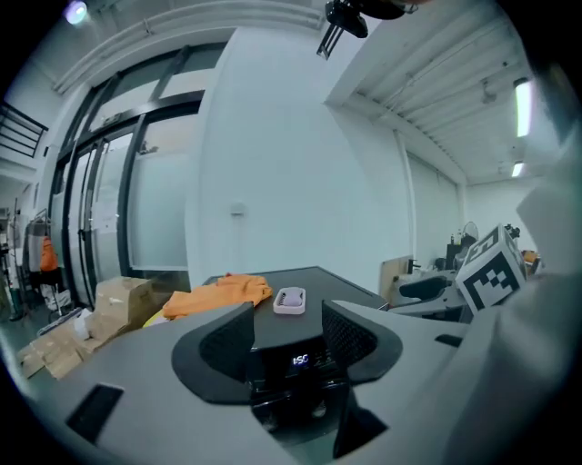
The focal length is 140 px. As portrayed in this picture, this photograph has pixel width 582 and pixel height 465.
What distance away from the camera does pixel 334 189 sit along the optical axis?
3.638 ft

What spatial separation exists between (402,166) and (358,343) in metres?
2.111

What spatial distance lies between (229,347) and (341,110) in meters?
1.905

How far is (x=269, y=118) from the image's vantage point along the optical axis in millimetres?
983

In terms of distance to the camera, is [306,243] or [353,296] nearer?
[353,296]

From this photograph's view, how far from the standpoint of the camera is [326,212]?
1092 mm

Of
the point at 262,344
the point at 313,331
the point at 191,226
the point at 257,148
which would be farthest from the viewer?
the point at 257,148

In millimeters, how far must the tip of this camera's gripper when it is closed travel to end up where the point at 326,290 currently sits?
395

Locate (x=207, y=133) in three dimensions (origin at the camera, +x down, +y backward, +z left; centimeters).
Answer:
(-81.0, -87.1, 66.6)

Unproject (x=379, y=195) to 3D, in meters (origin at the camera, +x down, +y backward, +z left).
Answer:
(-0.388, -1.232, -0.914)

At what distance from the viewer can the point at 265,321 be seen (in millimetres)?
294

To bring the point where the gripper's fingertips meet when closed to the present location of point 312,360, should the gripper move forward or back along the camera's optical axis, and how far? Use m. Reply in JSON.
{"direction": "forward", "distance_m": 0.122}

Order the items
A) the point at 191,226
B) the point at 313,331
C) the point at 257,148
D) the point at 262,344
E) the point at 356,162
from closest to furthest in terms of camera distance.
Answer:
the point at 262,344 < the point at 313,331 < the point at 191,226 < the point at 257,148 < the point at 356,162

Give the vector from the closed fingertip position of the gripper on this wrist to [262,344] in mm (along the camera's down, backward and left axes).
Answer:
(163, -111, 62)

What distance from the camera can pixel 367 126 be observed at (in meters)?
1.244

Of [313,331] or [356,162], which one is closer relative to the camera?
[313,331]

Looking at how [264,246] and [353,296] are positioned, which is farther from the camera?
[264,246]

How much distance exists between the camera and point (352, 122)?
118.7cm

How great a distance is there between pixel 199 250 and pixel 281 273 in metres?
0.620

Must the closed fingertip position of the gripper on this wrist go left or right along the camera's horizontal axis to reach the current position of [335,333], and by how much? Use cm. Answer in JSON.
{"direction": "right", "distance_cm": 2.6}

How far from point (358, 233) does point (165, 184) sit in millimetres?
1935

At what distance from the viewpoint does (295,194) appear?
3.391 ft

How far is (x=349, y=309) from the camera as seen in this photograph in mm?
87

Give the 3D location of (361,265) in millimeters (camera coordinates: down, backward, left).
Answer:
(299, -1175, -662)

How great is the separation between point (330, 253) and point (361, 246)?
1.083 feet

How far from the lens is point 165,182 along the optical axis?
41.78 inches

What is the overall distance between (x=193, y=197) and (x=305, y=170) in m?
0.875
